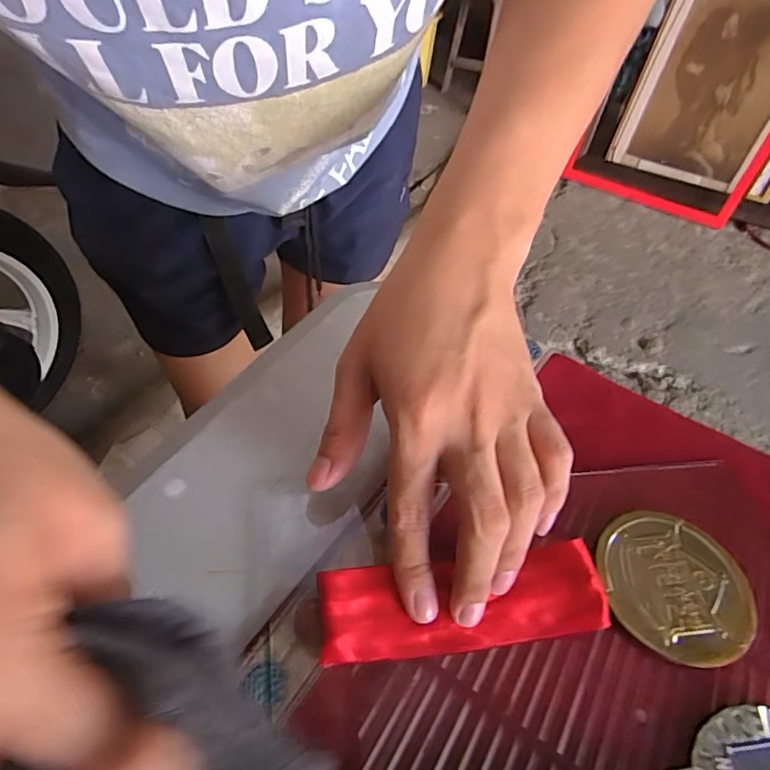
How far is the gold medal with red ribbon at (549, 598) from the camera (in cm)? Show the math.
Edge pixels: (317, 585), (751, 587)
Real size ≈ 19.7 cm
Size in pixels = √((751 − 317)² + (587 − 585)²) = 434 px
Focal length ≈ 520 px
Depth = focal length × real size / size in pixels = 520 × 19.7 / 434 = 23.6 cm
